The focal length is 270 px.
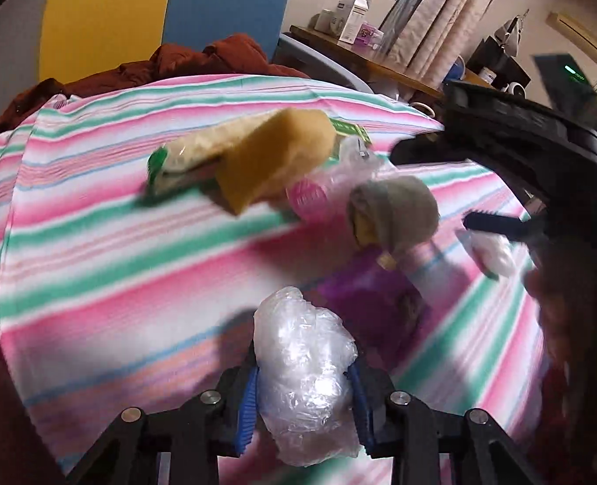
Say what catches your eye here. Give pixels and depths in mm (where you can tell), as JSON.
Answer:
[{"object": "purple packet", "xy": [372, 306], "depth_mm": 130}, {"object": "striped tablecloth", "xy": [113, 254], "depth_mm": 127}, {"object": "crumpled clear plastic bag", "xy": [305, 363]}, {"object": "yellow sponge", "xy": [276, 161], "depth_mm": 140}]

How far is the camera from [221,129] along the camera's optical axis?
0.148 m

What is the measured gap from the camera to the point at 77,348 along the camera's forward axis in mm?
88

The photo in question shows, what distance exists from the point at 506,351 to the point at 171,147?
11.73 inches

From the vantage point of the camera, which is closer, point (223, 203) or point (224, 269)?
point (224, 269)

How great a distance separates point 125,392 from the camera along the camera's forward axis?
0.087 meters

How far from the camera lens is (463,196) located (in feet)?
1.065

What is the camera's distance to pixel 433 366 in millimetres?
146

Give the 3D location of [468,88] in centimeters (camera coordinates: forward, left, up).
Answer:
(7.8, -6.6, 6.4)

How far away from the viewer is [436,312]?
175mm

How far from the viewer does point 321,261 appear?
0.171 m

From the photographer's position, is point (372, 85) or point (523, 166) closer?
point (523, 166)

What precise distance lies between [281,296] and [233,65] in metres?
0.358

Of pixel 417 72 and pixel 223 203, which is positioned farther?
pixel 417 72

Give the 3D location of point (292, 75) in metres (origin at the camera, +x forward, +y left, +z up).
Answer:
(0.364, 0.011, 0.263)

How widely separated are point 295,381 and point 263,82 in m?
0.353

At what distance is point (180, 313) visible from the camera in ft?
0.399

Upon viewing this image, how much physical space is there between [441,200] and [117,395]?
344mm
